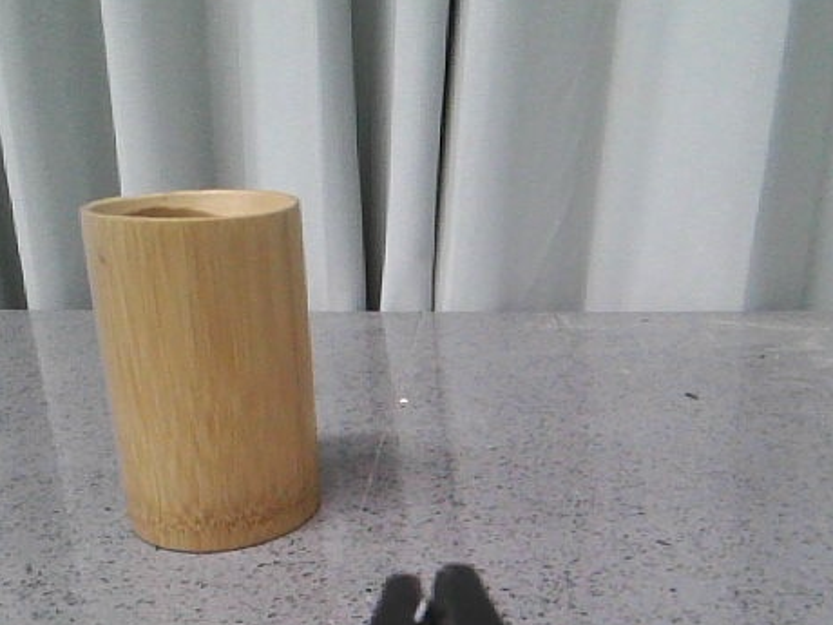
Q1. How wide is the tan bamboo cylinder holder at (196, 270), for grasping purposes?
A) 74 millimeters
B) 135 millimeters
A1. A

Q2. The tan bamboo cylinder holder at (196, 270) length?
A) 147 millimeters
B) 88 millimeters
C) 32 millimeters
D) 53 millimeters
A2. A

